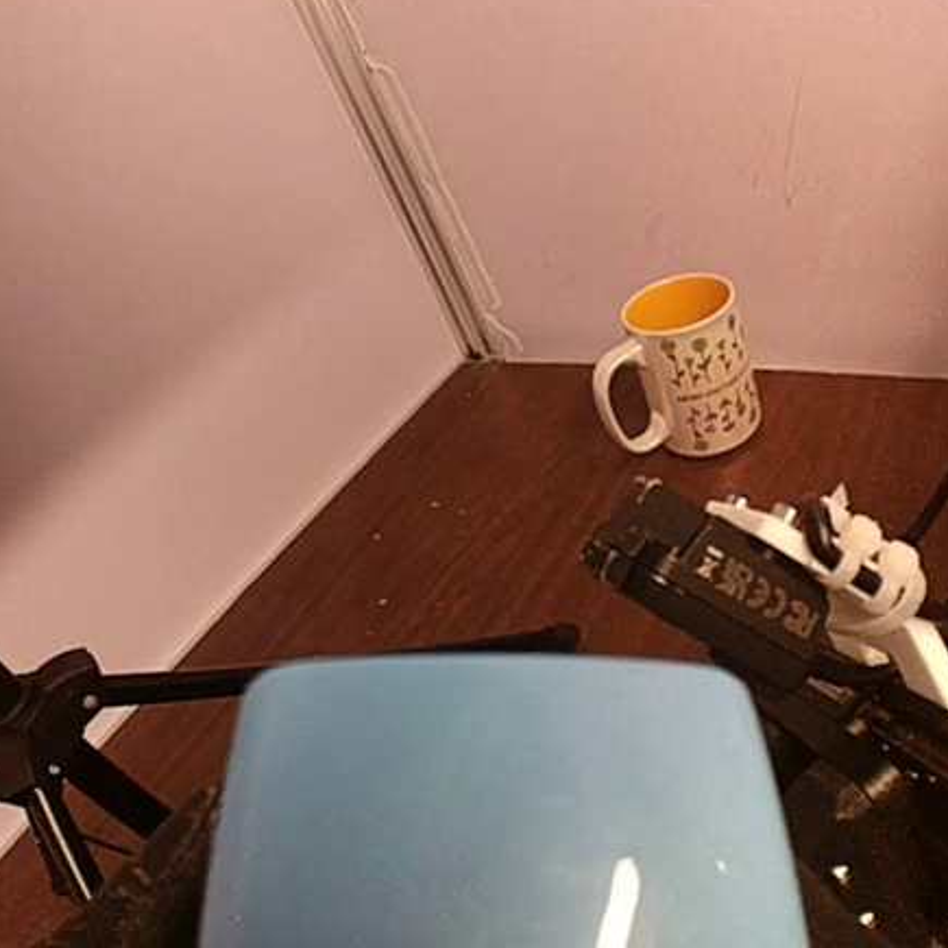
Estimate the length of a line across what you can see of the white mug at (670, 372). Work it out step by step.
Real size ≈ 13.3 cm
Endpoints: (652, 286), (688, 454)
Apparent size = √((688 − 652)² + (454 − 286)²) = 172 px
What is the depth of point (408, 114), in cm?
73.7
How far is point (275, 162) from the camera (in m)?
0.686
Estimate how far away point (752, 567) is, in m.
0.137
